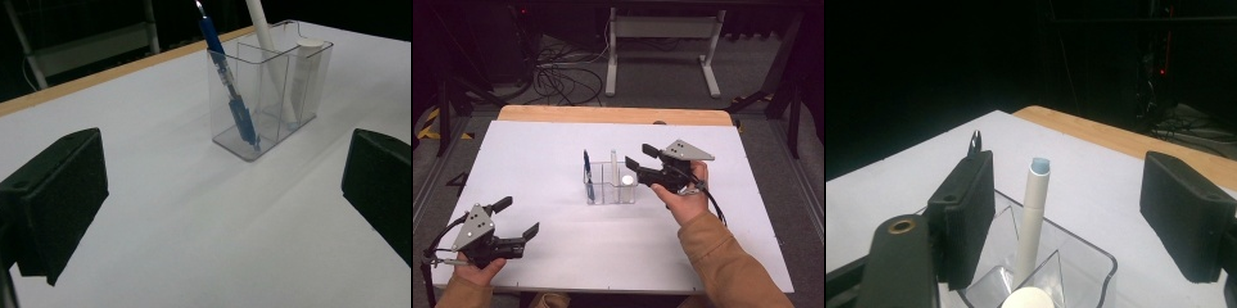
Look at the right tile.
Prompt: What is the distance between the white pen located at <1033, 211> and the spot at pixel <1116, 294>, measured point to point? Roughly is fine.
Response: Roughly 12 centimetres

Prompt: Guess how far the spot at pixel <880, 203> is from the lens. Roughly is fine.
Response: Roughly 38 centimetres

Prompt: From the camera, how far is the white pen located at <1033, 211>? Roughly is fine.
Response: Roughly 16 centimetres

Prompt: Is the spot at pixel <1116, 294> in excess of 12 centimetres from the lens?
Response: Yes

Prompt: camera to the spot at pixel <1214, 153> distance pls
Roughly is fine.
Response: Roughly 155 centimetres

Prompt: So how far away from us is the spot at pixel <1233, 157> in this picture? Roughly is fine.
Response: Roughly 150 centimetres

